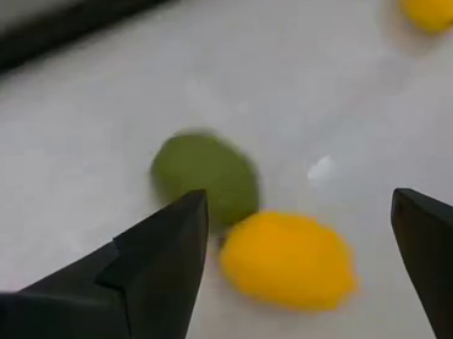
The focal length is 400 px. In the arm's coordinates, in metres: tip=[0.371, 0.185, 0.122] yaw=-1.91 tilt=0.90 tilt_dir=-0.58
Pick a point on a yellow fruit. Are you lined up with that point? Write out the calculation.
Yellow fruit: at (287, 259)
Where the gripper would land if it went straight down: (228, 279)
Gap right in the picture ≈ 0.024 m
Gap up in the picture ≈ 0.006 m
Picture right, in the arm's axes = (cos(yaw), sin(yaw)) = (cos(-1.91), sin(-1.91)) = (-0.333, -0.943)
Picture up, in the arm's axes = (-sin(yaw), cos(yaw)) = (0.943, -0.333)
Move = gap right × picture right + gap up × picture up = 0.024 × (-0.333, -0.943) + 0.006 × (0.943, -0.333) = (-0.002, -0.025) m
New position = tip + move = (0.371, 0.185) + (-0.002, -0.025) = (0.369, 0.160) m
Length of the move = √((-0.002)² + (-0.025)²) = 0.025 m
Lined up (within 0.02 m)? 0.025 ≥ 0.02, so no
